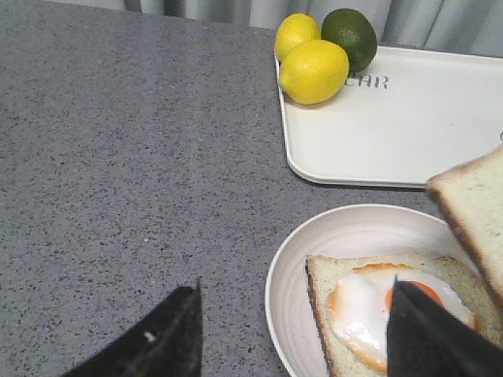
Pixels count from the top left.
### Check whether the width of the lemon at pixel (315, 69) is under 18cm.
A. No
B. Yes
B.

### Now determine: the tray at pixel (423, 112) or the round white plate, which is farther from the camera?
A. the tray
B. the round white plate
A.

### How far away from the viewer does the lemon at pixel (315, 69) sit?
A. 27.1cm
B. 49.4cm
B.

